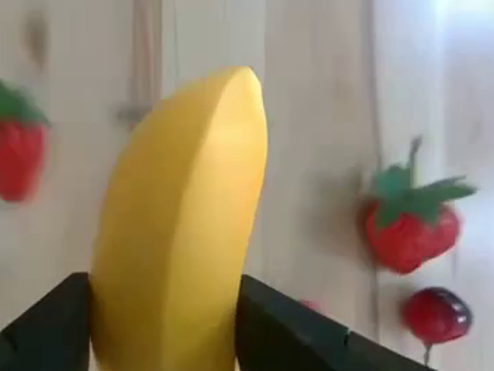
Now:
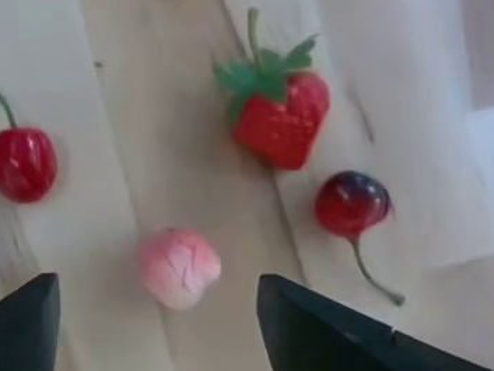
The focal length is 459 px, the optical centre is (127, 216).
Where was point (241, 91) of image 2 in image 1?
[387, 200]
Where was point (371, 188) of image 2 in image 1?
[460, 307]
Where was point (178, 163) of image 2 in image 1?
[307, 239]
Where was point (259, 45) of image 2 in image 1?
[394, 157]
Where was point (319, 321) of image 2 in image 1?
on the gripper
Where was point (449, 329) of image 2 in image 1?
out of view
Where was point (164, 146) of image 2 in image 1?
[300, 221]
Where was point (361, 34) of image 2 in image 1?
[470, 172]
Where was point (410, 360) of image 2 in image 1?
on the gripper
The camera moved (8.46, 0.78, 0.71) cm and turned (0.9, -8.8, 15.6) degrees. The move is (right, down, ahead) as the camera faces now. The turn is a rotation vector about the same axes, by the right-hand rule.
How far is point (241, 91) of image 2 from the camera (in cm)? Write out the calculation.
Match in image 1: (387, 200)
Lens distortion: small
Without the rotation = (387, 200) rotated by (-0.9, 8.8, -15.6) degrees = (473, 119)
Shift in x = 473 − 241 = 232 px
Pixels from centre = 473 − 127 = 346 px
Depth = (focal length × move right − pixels from centre × move ahead) ÷ shift = (459 × 8.46 − 346 × 0.71) ÷ 232 = (3883.14 − 245.66) ÷ 232 = 3637.48 ÷ 232 = 15.7 cm
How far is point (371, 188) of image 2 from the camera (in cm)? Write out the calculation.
Match in image 1: (460, 307)
Lens distortion: too large to triangulate
Depth ≈ 15.3 cm
